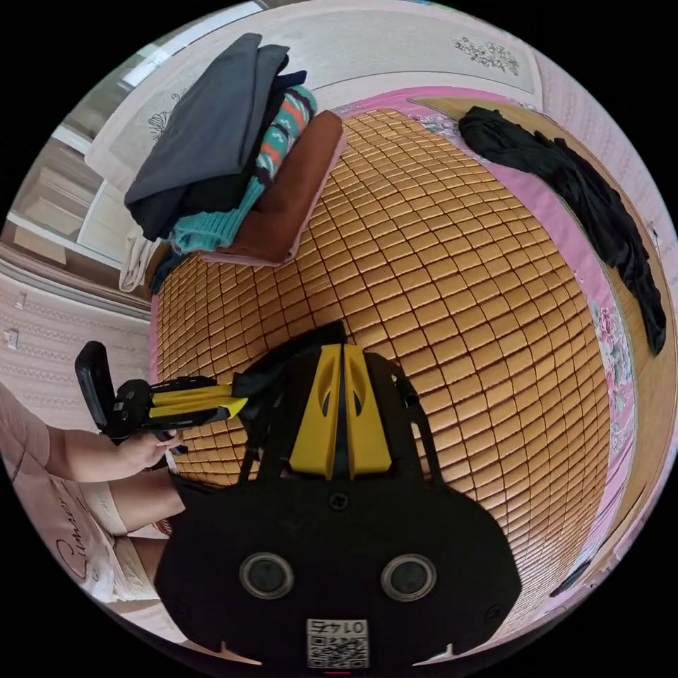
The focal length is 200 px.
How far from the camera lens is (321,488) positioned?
0.05 meters
